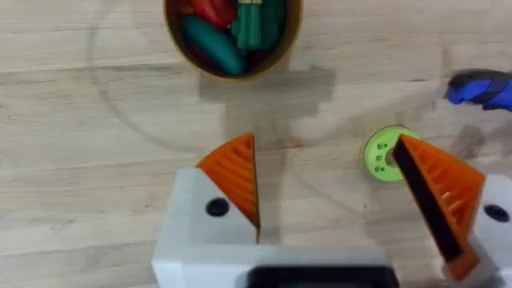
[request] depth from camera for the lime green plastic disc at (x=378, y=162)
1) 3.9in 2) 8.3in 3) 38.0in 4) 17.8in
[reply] 4)
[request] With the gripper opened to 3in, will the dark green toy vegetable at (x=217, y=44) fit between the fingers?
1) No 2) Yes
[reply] 2)
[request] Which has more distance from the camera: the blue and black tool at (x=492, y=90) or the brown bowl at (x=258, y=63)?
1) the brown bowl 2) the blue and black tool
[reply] 2)
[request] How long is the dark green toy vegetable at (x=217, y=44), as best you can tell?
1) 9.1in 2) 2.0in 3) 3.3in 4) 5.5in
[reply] 3)
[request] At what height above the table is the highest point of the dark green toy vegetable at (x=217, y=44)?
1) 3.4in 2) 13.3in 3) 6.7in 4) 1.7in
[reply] 1)
